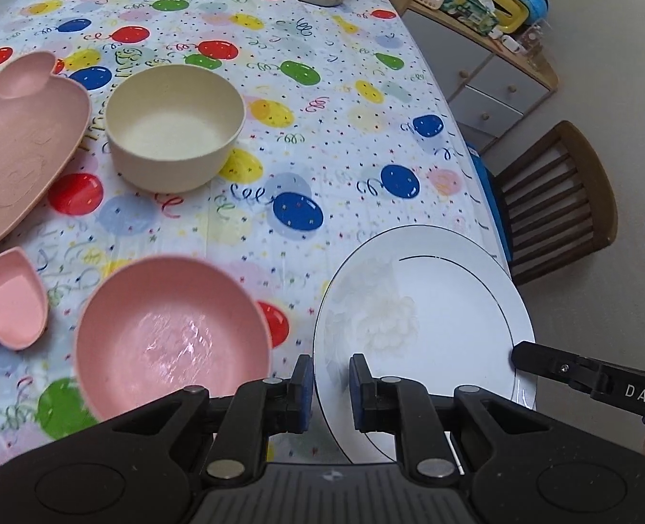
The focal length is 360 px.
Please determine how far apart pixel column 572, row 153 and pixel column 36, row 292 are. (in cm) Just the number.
115.9
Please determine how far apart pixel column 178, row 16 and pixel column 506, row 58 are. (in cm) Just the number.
82.3
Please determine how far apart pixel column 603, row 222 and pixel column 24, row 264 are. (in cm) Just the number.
101.0
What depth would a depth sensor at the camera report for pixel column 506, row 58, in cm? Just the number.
76.2
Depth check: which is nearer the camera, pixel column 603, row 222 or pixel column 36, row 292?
pixel column 36, row 292
